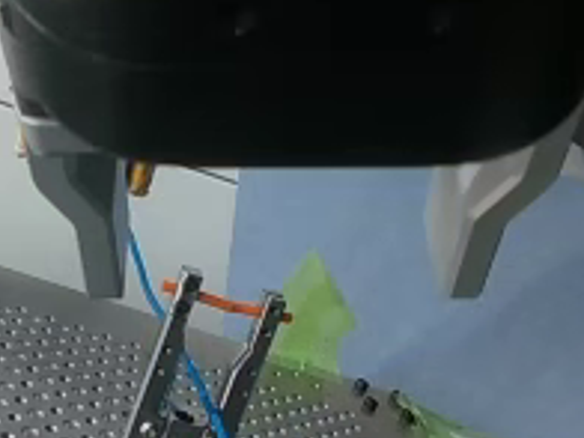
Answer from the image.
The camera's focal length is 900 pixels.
Prompt: Who is nearer to the camera, the clip at (165,365) or point (296,287)? Format: JSON
Response: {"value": "clip at (165,365)"}

Prompt: I'm trying to figure out if point (78,412) or point (216,227) is closer to the camera. Which? Format: JSON
Response: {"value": "point (78,412)"}

Prompt: camera to point (472,415) distance pls
Give it in metres. Format: JSON
Response: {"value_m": 0.863}

Prompt: What distance separates point (522,216) from the camera (metres)? Format: JSON
Response: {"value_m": 1.097}

Prompt: Camera distance of point (1,227) (metres)? Format: JSON
Response: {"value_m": 1.085}

Prompt: From this vantage point, how far off is point (582,153) (metres)? Format: JSON
Response: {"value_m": 1.331}

